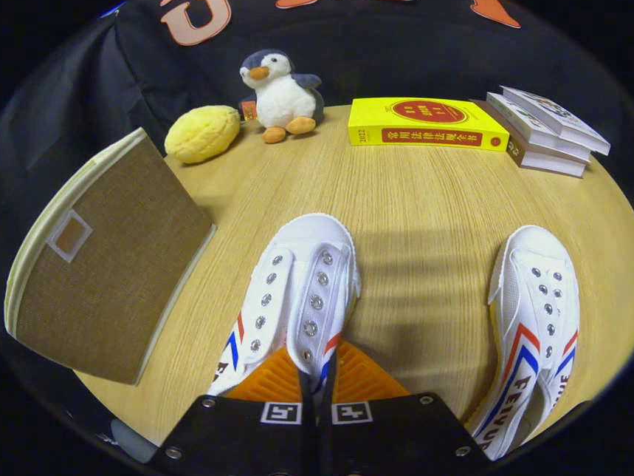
### Is it point (127, 213) or point (257, 309) that's closer to the camera?
point (257, 309)

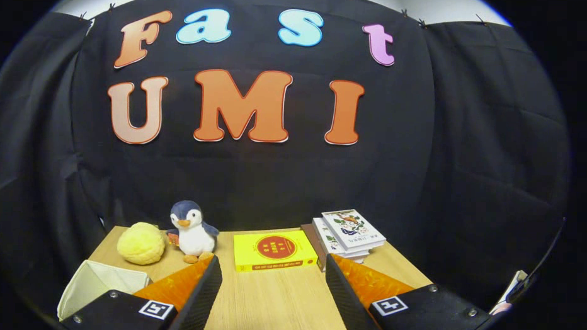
### Is it point (158, 310) or point (266, 141) that's closer to the camera?
point (158, 310)

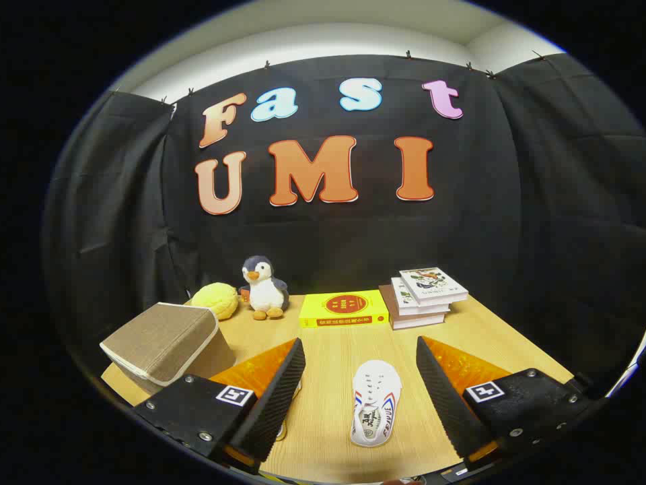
### Is it point (351, 285) or point (391, 355) that's closer to the camera?
point (391, 355)

